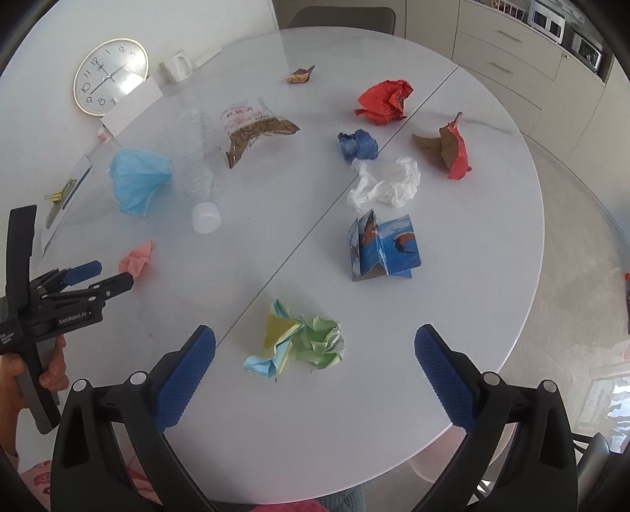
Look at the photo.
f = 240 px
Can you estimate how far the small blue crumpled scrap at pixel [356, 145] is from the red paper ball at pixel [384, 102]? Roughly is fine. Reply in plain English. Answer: Looks like 4 in.
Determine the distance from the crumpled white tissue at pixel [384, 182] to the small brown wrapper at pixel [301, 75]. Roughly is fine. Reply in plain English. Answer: ~12 in
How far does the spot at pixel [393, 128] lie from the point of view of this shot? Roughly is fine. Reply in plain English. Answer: Looks like 11 in.
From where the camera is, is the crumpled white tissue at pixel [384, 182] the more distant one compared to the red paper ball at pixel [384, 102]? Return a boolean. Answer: false
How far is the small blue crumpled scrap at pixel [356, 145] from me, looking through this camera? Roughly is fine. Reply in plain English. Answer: Looks like 9 in.
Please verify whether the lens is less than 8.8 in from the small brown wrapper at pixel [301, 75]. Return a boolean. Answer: false
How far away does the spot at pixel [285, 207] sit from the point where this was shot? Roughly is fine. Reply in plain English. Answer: Roughly 10 in from the viewpoint.
